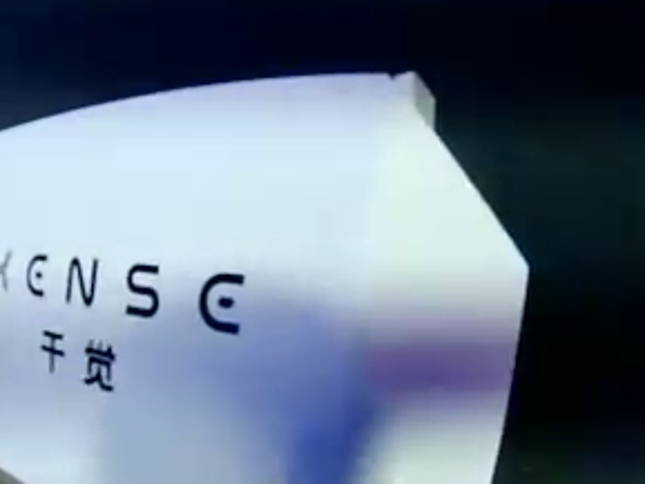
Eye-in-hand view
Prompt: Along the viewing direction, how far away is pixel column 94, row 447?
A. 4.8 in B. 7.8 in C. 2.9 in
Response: A. 4.8 in

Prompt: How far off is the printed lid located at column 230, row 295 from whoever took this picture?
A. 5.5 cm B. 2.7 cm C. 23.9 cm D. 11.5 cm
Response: D. 11.5 cm

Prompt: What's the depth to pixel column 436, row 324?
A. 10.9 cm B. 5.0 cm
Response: A. 10.9 cm

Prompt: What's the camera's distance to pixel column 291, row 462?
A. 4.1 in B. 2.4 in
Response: A. 4.1 in

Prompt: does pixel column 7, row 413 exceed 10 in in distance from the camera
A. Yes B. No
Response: B. No

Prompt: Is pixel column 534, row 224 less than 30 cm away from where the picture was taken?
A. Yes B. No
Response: A. Yes

